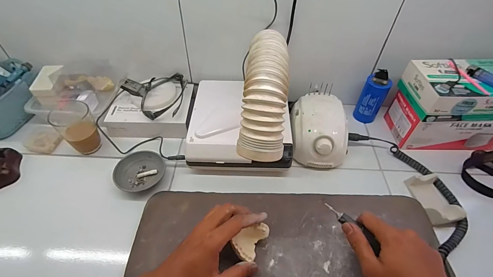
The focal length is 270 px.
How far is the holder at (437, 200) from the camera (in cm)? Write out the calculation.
Opposite edges: (417, 175), (452, 222)
Actual span ≈ 10.2 cm
Span in pixels = √((452 - 417)² + (222 - 175)²) = 59 px
Depth = focal length × actual span / span in pixels = 270 × 10.2 / 59 = 46.7 cm
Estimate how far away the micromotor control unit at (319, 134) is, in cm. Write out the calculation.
Opposite edges: (318, 91), (318, 168)
Actual span ≈ 15.3 cm
Span in pixels = 168 - 91 = 77 px
Depth = focal length × actual span / span in pixels = 270 × 15.3 / 77 = 53.6 cm
